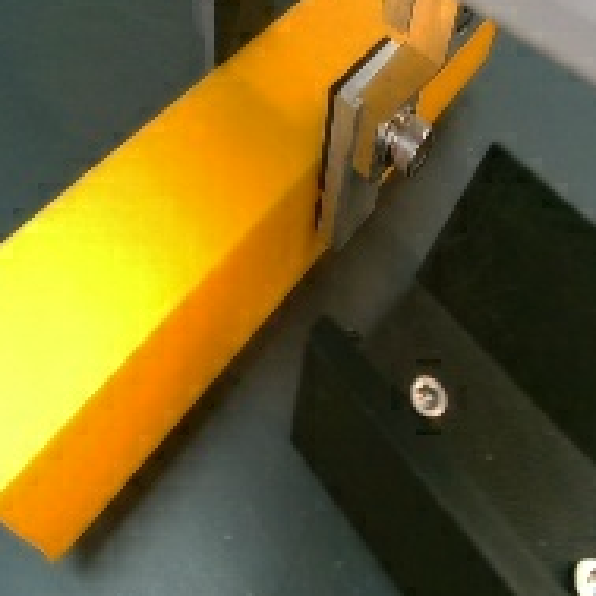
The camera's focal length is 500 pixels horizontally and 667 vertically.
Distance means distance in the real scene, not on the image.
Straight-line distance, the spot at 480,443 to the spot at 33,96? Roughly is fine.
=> 19 cm.
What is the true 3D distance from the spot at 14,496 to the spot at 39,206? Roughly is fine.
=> 11 cm.
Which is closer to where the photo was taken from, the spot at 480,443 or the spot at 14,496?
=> The spot at 14,496.
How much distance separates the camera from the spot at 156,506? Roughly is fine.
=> 14 cm.
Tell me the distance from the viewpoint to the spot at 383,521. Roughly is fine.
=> 12 cm.
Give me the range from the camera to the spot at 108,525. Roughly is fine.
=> 13 cm.
